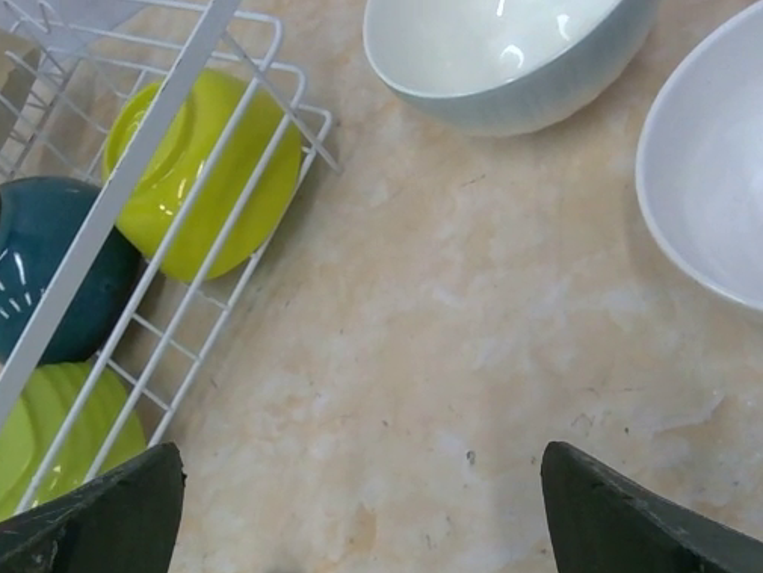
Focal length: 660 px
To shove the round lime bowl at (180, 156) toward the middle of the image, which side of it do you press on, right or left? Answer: Left.
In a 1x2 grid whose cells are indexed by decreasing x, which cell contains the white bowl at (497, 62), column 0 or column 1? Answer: Column 0.
